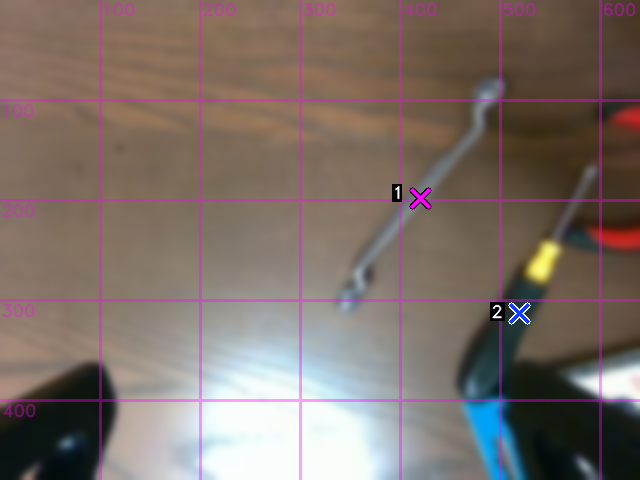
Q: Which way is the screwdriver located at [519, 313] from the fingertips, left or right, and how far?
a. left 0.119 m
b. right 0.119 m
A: b
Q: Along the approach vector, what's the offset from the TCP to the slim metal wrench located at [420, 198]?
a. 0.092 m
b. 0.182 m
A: b
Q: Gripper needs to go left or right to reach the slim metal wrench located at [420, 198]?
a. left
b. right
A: b
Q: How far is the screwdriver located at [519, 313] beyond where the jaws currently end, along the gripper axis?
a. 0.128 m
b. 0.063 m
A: a
